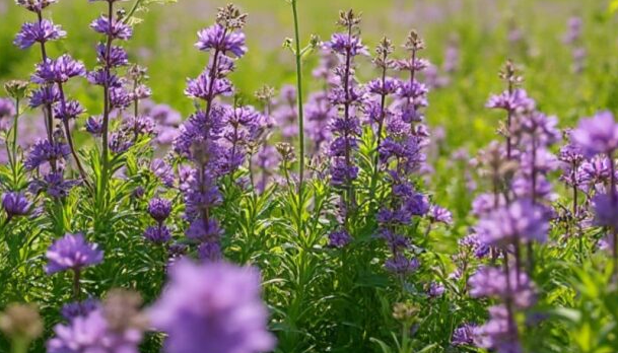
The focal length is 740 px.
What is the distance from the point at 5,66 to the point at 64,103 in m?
6.67

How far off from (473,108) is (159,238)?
5.66 meters

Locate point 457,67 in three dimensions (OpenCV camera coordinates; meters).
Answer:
(1.85, -1.36, 9.23)

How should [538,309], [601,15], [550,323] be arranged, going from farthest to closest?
[601,15], [550,323], [538,309]

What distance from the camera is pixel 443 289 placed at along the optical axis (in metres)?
3.28

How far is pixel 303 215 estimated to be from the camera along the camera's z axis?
318 centimetres

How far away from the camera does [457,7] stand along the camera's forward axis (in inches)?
617

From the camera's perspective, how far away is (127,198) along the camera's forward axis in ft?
10.6

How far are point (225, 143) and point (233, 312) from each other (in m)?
2.52

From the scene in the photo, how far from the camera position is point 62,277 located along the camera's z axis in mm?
2897

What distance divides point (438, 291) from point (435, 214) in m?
0.35

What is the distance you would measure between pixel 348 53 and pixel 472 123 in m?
4.25

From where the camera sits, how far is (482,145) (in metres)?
6.60

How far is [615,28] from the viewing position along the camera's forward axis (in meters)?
11.0

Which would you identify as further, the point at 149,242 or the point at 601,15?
the point at 601,15

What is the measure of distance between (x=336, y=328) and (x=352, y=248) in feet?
1.24

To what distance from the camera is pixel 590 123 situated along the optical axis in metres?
2.15

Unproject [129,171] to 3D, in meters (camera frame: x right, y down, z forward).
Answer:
(-0.77, -0.02, 3.20)

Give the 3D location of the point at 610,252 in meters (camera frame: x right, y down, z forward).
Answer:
(1.07, 0.27, 2.67)

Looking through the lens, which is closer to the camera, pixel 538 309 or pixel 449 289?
pixel 538 309

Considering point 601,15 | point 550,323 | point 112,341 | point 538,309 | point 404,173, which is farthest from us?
point 601,15

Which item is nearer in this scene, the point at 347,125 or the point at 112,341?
the point at 112,341

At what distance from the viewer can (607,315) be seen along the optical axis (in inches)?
94.9
